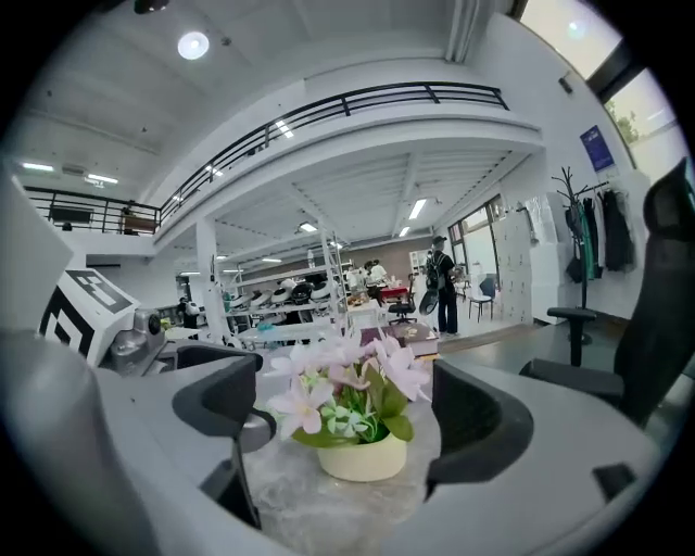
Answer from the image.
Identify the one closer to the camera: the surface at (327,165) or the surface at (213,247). the surface at (327,165)
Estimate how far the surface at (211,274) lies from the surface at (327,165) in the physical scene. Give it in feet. around 7.4ft
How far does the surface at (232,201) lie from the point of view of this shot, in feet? around 6.3ft
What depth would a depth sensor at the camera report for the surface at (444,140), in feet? around 4.4ft
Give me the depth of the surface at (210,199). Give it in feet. around 6.4ft
